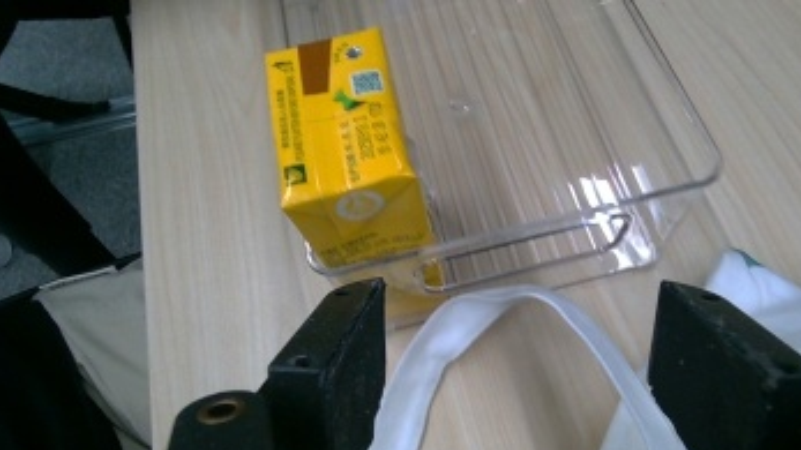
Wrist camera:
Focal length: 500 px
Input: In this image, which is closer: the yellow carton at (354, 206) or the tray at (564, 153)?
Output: the yellow carton
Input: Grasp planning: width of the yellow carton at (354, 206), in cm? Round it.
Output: ~4 centimetres
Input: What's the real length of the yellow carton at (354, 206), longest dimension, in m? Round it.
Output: ~0.07 metres
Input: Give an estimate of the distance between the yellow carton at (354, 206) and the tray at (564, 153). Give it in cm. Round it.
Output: ~16 centimetres
